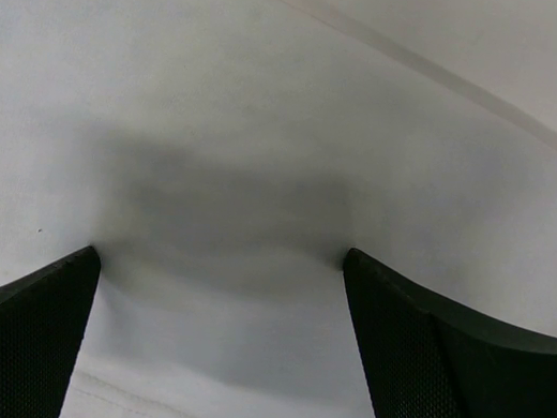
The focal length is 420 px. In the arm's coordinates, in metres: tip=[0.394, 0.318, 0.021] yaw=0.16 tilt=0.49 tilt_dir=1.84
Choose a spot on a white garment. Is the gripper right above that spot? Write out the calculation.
White garment: pixel (128, 102)
Going straight down, the gripper lands at: (220, 257)
Offset right in the image ≈ -0.027 m
Offset up in the image ≈ 0.054 m
Image right, in the arm's axes = (cos(yaw), sin(yaw)) = (cos(0.16), sin(0.16)) = (0.987, 0.159)
Image up, in the arm's axes = (-sin(yaw), cos(yaw)) = (-0.159, 0.987)
Move = offset right × image right + offset up × image up = -0.027 × (0.987, 0.159) + 0.054 × (-0.159, 0.987) = (-0.035, 0.049) m
New position = tip + move = (0.394, 0.318) + (-0.035, 0.049) = (0.359, 0.367) m
Distance to move = √((-0.035)² + 0.049²) = 0.060 m
Lined up (within 0.02 m)? 0.060 ≥ 0.02, so no
